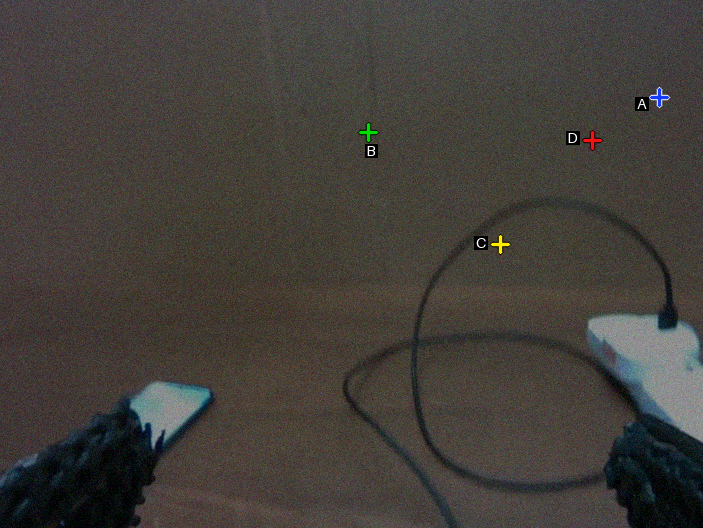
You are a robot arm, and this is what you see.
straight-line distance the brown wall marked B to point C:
0.222m
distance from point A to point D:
0.080m
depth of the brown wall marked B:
0.608m
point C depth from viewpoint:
0.602m
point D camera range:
0.527m
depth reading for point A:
0.490m
